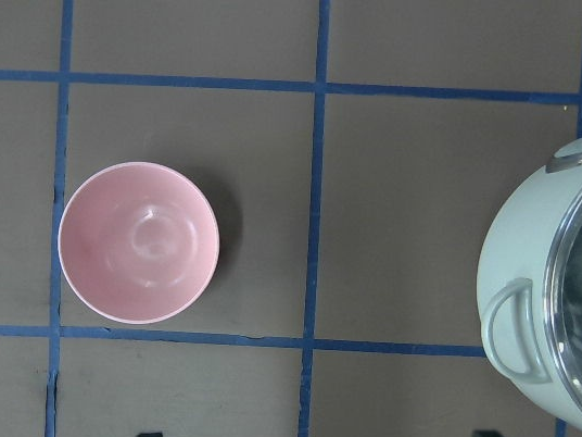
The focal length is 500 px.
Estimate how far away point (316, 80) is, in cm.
46.6
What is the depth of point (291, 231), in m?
0.47
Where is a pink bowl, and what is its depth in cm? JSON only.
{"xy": [138, 236], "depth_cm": 46.7}
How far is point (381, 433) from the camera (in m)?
0.47
